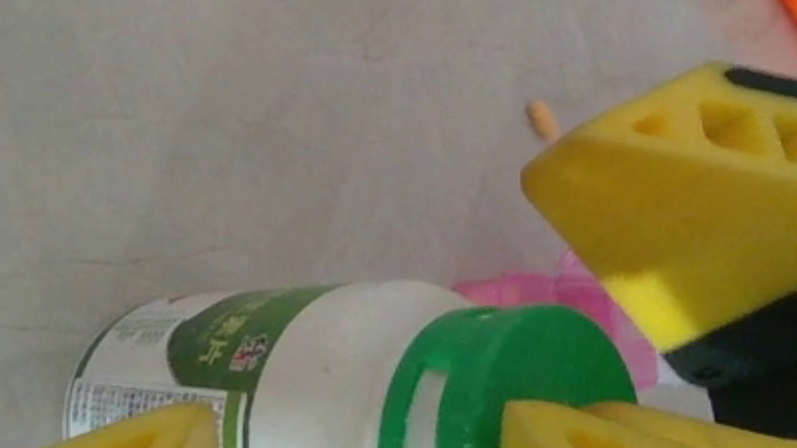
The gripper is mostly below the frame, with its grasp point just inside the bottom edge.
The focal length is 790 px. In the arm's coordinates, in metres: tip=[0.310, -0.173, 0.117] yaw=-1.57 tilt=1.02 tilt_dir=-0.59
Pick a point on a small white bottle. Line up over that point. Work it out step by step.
Small white bottle: pixel (326, 434)
Where the gripper would land: (32, 434)
Error right in the image ≈ 0.012 m
Error up in the image ≈ 0.001 m
Image right, in the arm's axes = (cos(yaw), sin(yaw)) = (cos(-1.57), sin(-1.57)) = (0.001, -1.000)
Image up, in the arm's axes = (-sin(yaw), cos(yaw)) = (1.000, 0.001)
Move = error right × image right + error up × image up = 0.012 × (0.001, -1.000) + 0.001 × (1.000, 0.001) = (0.001, -0.012) m
Goal = tip + move = (0.310, -0.173) + (0.001, -0.012) = (0.311, -0.185) m
Distance to move = √(0.001² + (-0.012)²) = 0.012 m
Lined up already (within 0.02 m)? 0.012 < 0.02, so yes
